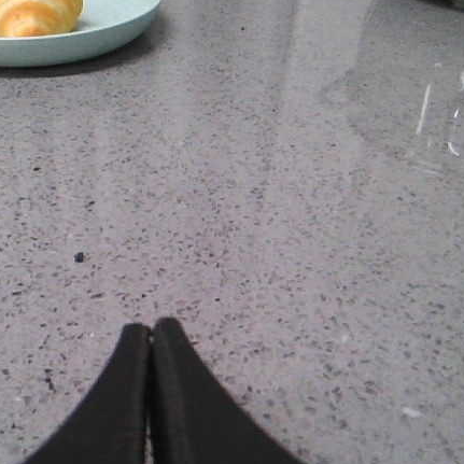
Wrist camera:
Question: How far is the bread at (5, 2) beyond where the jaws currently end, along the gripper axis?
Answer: 27.9 centimeters.

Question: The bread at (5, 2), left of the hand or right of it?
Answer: Left.

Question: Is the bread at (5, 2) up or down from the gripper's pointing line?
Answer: Up.

